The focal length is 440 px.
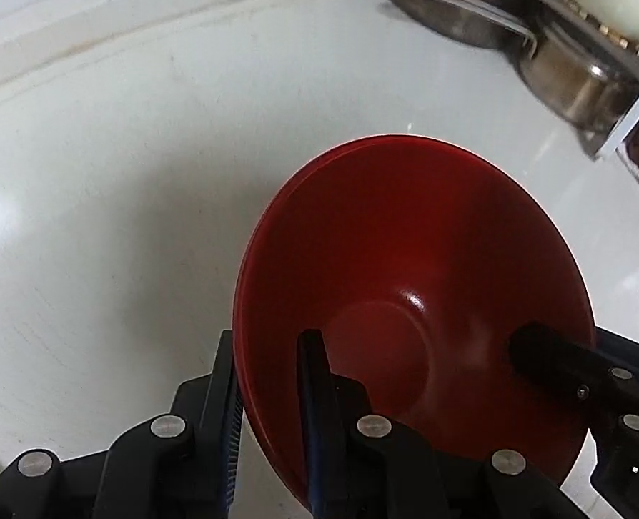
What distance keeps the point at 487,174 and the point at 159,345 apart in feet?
0.607

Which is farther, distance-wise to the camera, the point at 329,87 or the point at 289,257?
the point at 329,87

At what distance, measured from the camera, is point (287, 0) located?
1.396 feet

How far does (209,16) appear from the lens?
1.260 feet

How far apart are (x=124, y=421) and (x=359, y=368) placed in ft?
0.438

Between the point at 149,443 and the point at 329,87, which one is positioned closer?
the point at 149,443

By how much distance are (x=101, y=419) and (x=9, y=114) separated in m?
0.260

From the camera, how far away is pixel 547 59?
39.5 centimetres

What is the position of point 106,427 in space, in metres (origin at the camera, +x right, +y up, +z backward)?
(-0.107, -0.090, -0.196)

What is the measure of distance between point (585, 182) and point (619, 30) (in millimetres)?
157

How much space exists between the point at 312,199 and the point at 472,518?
0.089 m

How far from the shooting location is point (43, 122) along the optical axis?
281 mm

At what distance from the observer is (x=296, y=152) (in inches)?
12.31

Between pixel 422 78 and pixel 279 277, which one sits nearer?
pixel 279 277

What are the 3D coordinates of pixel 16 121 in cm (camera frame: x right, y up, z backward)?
(-24.0, 10.8, -27.6)

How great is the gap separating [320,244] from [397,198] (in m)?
0.029

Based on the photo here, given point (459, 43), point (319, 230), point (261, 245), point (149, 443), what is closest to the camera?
point (149, 443)

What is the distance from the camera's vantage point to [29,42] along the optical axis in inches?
11.15

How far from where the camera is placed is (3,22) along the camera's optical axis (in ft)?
0.847

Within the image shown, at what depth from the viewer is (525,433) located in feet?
0.402

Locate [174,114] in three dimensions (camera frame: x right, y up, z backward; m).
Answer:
(-0.110, 0.110, -0.309)

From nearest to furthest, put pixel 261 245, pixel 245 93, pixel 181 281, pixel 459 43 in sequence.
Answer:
1. pixel 261 245
2. pixel 181 281
3. pixel 245 93
4. pixel 459 43

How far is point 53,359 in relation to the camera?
206mm
